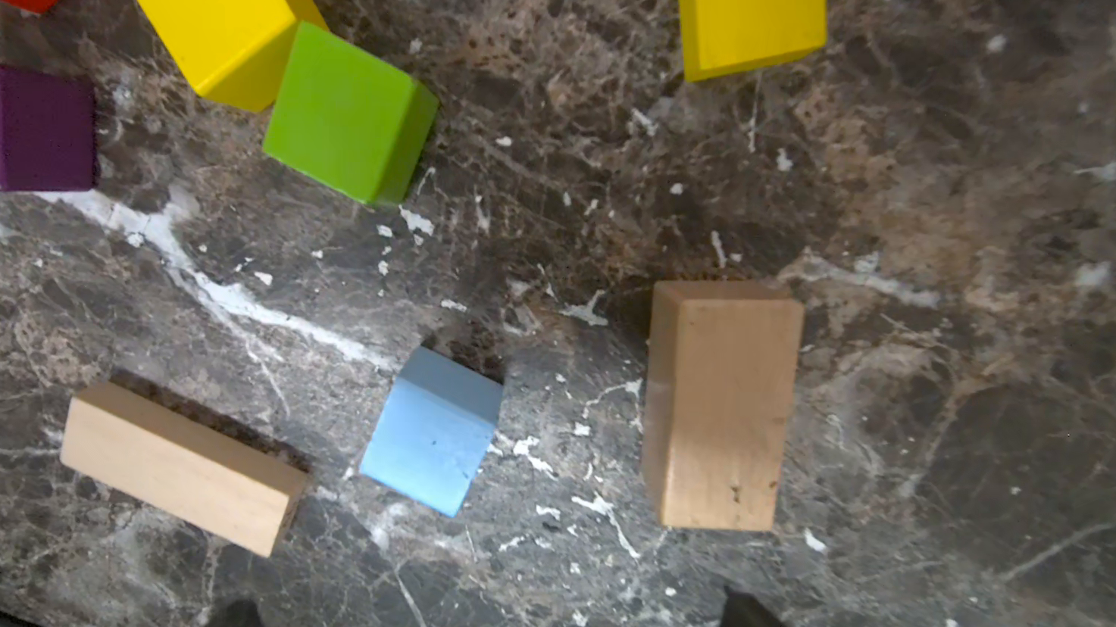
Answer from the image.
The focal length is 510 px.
Camera-wise, the tan block at [132, 443] or the tan cube at [723, 326], which is closer? Tell me briefly. The tan cube.
From this vantage point, how far off is the green cube at [354, 112] in inches? Tell me briefly. Close to 4.7 inches.
What size is the tan block at [132, 443] along its longest edge in inches? Tell me briefly. Roughly 3.0 inches at its longest.
